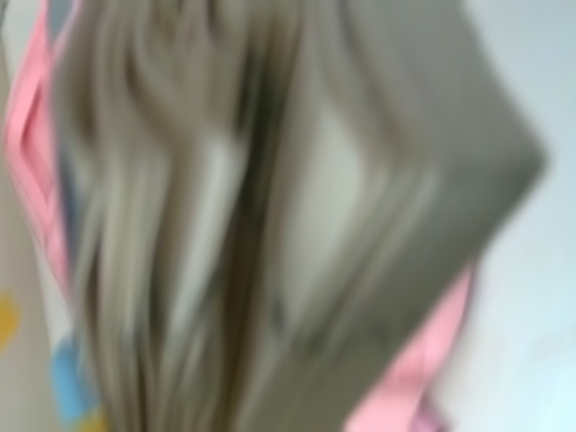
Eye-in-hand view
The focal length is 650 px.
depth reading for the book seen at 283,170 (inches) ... 2.1
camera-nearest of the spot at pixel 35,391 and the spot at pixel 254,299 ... spot at pixel 254,299
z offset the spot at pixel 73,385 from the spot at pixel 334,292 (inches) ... 22.5
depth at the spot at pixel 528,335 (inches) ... 11.9
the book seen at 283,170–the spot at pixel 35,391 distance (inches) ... 32.8
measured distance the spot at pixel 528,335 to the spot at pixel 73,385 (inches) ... 18.3
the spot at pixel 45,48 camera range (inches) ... 20.9
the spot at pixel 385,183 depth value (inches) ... 1.9
